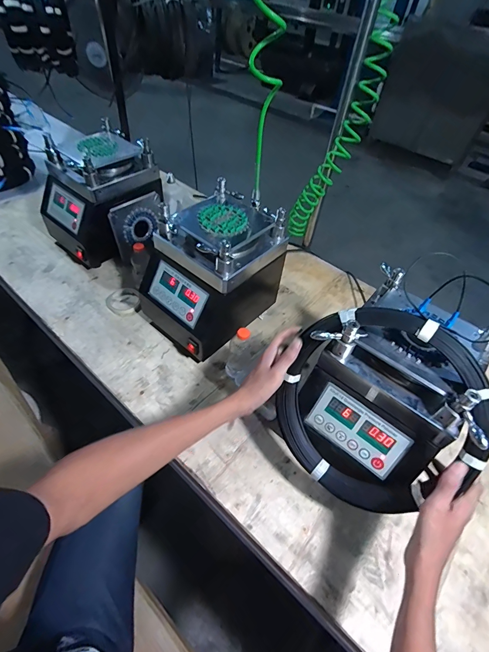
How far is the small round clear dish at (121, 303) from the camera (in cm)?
87.7
